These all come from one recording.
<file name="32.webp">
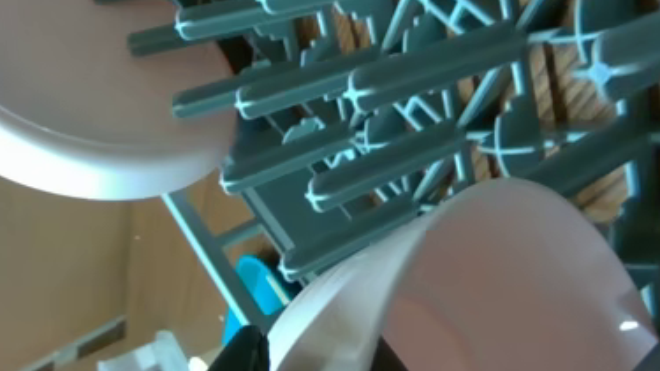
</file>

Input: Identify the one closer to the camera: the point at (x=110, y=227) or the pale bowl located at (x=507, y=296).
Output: The pale bowl located at (x=507, y=296).
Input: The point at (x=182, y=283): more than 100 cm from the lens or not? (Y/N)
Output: N.
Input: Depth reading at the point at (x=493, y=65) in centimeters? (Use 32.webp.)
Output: Roughly 20.6 cm.
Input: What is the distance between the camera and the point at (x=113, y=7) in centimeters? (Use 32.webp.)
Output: Roughly 34.4 cm.
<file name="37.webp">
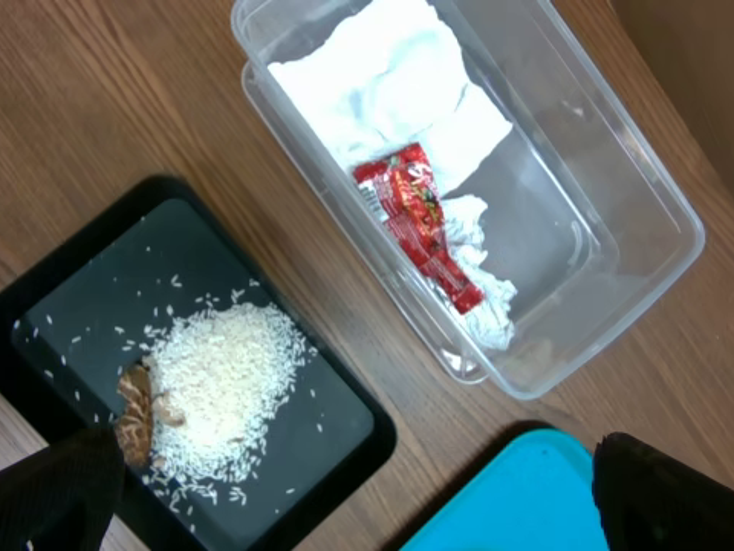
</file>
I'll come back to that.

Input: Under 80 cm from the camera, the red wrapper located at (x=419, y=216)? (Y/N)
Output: Y.
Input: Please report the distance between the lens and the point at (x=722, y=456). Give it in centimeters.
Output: Roughly 46.7 cm.
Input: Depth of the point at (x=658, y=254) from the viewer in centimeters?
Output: Roughly 37.0 cm.
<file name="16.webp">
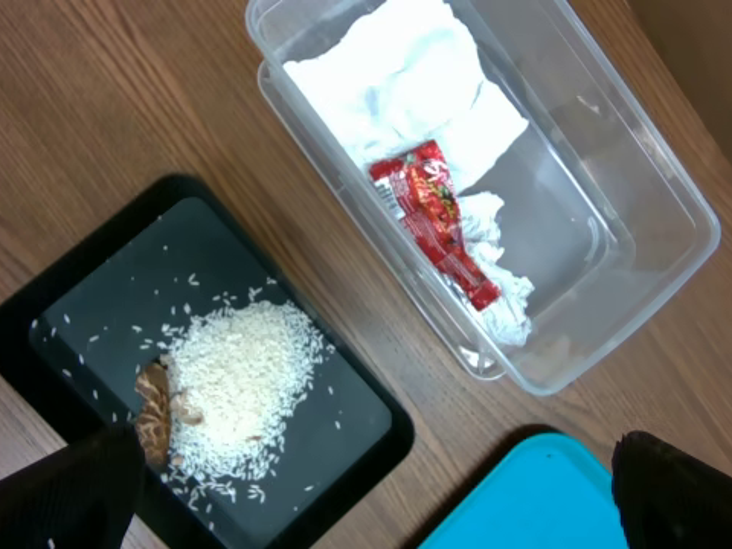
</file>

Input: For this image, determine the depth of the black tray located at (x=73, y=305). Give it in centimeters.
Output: Roughly 37.9 cm.
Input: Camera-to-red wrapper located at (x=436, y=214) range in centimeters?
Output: Roughly 37.3 cm.
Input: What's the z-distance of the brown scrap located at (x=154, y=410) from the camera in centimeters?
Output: Roughly 36.3 cm.
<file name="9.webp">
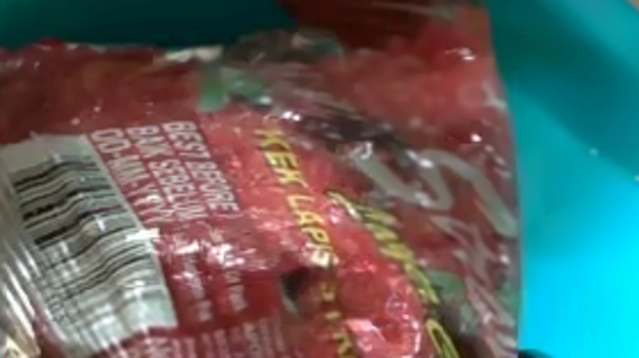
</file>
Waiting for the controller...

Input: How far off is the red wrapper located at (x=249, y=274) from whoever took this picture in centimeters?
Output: Roughly 7.2 cm.
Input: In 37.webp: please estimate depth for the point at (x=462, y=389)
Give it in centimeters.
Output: Roughly 42.3 cm.
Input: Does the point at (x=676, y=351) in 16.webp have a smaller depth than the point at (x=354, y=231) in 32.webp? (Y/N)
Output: N.
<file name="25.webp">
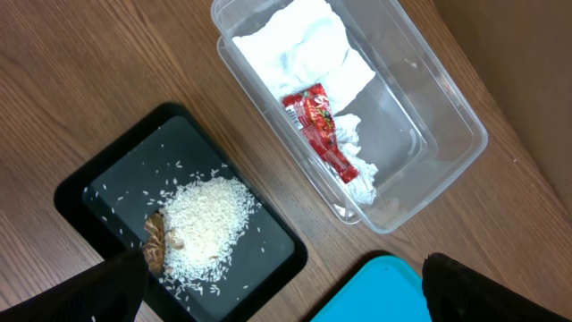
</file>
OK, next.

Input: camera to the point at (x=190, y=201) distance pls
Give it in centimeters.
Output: Roughly 38.6 cm.
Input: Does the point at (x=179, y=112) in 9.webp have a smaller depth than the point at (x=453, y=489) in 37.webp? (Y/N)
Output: Y.
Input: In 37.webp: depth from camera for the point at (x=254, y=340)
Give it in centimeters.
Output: Roughly 39.1 cm.
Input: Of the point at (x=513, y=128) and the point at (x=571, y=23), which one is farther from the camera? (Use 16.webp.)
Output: The point at (x=513, y=128).
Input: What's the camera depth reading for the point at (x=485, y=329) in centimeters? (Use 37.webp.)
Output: Roughly 39.4 cm.
